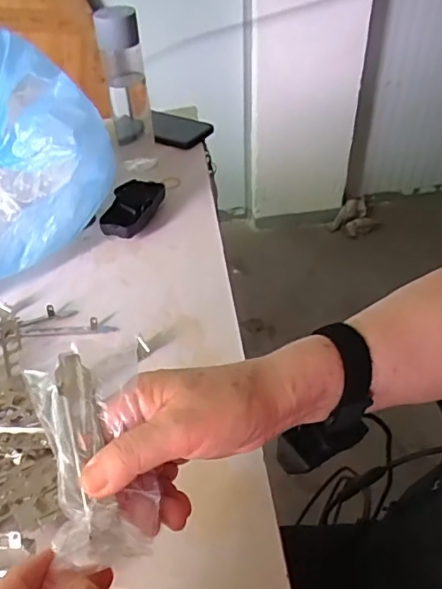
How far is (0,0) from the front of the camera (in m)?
1.31

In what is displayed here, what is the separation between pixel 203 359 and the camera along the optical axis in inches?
19.15

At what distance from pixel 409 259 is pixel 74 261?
1.42m

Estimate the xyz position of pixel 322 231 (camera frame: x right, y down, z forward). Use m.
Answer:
(0.335, -0.201, 1.788)

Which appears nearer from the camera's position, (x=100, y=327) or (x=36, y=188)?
(x=100, y=327)

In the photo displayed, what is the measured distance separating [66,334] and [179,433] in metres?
0.27

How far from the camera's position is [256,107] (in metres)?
1.65

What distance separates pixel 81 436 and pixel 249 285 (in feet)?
4.69

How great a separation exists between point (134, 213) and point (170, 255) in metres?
0.09

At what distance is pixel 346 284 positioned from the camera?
174.2cm

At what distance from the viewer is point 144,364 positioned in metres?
0.48

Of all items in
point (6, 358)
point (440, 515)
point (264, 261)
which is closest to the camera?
point (440, 515)

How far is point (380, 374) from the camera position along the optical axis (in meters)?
0.34

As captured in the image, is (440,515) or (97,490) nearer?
(97,490)

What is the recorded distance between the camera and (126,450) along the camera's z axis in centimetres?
26.5

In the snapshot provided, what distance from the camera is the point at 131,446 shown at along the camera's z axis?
0.27 metres

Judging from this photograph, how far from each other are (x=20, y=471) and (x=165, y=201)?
16.62 inches

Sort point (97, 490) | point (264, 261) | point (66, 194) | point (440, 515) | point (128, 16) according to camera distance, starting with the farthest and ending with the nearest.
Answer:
point (264, 261), point (128, 16), point (66, 194), point (440, 515), point (97, 490)

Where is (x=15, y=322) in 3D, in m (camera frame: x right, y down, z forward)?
(-0.211, 0.029, 0.496)

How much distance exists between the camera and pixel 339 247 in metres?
1.75

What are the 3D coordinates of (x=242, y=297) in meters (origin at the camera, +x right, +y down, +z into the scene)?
(0.066, 0.017, 1.688)

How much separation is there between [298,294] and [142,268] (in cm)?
117.3

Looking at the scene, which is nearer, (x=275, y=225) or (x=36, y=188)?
(x=36, y=188)
